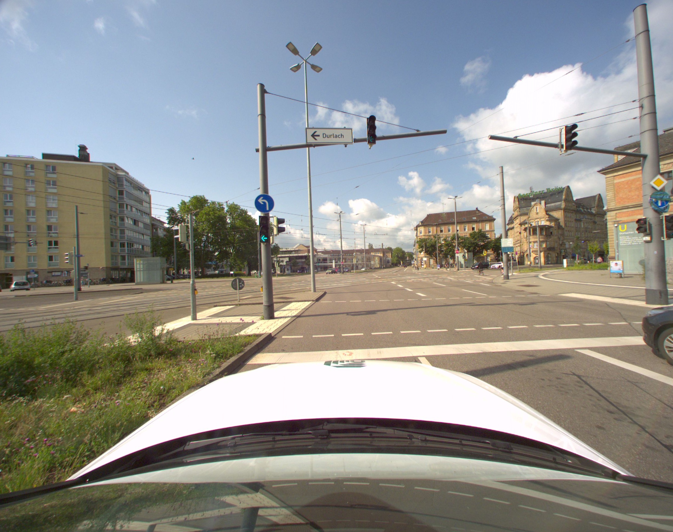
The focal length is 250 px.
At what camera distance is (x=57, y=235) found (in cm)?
4634

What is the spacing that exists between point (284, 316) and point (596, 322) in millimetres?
8663

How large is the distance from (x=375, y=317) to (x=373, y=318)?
0.20m

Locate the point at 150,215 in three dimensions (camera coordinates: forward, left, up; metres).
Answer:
(67.43, 50.99, 12.98)

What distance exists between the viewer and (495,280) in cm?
2318

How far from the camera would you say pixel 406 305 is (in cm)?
1027

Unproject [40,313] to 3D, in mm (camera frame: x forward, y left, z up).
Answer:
(11765, 14069, -2236)

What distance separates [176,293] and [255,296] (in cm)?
939

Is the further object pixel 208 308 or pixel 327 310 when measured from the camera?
pixel 208 308

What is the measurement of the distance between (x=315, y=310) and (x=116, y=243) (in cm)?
6226

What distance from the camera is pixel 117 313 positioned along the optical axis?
10.4 meters

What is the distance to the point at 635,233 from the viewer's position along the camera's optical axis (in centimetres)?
934

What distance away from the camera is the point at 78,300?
680 inches

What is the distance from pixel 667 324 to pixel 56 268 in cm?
7084

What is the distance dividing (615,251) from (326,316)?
2310 cm

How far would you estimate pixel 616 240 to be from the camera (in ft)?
68.8

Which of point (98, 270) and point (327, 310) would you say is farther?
point (98, 270)

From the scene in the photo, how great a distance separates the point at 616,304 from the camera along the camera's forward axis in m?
9.47

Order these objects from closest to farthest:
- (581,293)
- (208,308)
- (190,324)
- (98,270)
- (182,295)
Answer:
(190,324), (208,308), (581,293), (182,295), (98,270)

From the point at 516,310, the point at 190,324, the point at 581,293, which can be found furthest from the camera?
the point at 581,293

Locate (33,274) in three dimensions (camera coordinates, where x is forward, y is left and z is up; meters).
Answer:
(39.45, 48.28, -1.48)

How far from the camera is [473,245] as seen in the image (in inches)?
3031

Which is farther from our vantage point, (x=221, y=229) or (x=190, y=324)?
(x=221, y=229)
